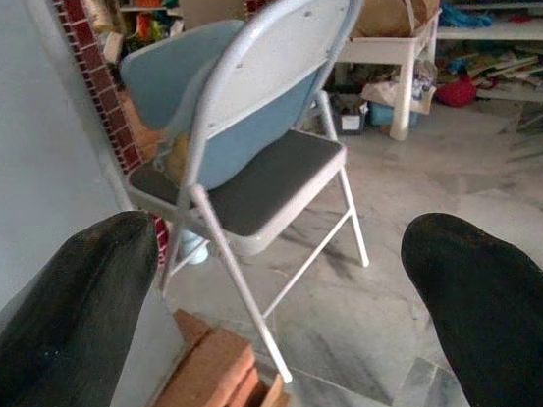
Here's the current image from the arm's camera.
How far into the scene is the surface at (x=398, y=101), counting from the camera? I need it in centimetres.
around 160.0 centimetres

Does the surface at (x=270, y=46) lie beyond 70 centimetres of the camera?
no

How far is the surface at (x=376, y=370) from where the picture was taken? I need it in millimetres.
around 892 millimetres

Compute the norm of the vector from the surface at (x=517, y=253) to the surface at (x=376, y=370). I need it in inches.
around 35.9 inches

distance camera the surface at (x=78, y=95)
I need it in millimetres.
around 892 millimetres

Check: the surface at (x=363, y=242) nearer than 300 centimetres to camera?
yes

